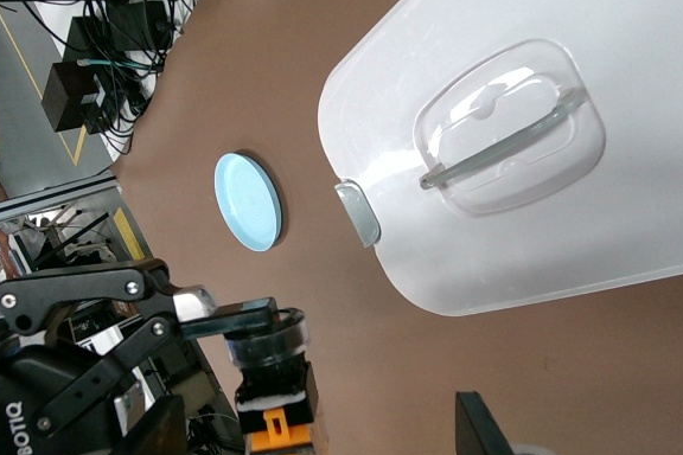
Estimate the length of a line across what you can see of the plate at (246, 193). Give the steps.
Physical size ≈ 18.1 cm
Opposite edges: (225, 156), (271, 247)
Size in the image = √((271 - 225)² + (247 - 156)²) = 102 px
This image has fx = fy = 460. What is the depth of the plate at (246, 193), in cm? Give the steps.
Depth = focal length · physical size / size in the image = 460 · 18.1 / 102 = 81.6 cm
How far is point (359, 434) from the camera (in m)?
0.865
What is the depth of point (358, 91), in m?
0.378
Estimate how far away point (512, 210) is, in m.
0.324
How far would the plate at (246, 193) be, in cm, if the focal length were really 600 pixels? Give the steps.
Depth = focal length · physical size / size in the image = 600 · 18.1 / 102 = 106.5 cm
